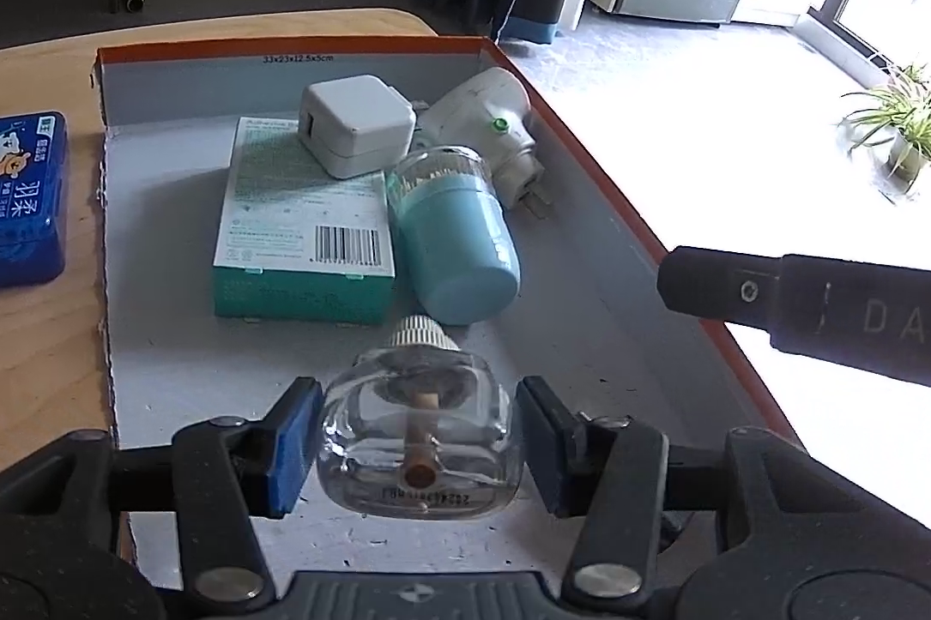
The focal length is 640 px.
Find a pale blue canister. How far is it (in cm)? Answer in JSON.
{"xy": [459, 237], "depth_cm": 25.3}
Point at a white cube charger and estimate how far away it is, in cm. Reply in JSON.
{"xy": [353, 125], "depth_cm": 25.9}
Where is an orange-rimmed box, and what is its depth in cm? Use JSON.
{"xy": [605, 185], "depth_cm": 29.5}
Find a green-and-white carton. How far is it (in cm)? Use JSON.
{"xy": [305, 228], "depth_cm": 25.1}
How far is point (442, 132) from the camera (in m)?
0.31
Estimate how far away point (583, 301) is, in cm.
29.6
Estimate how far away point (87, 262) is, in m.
0.26
